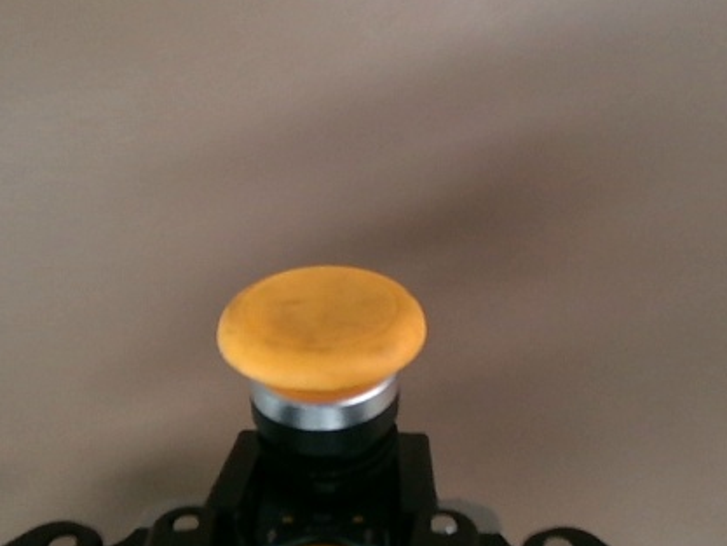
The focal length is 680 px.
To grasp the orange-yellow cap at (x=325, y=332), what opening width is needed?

Something like 0.040 meters.

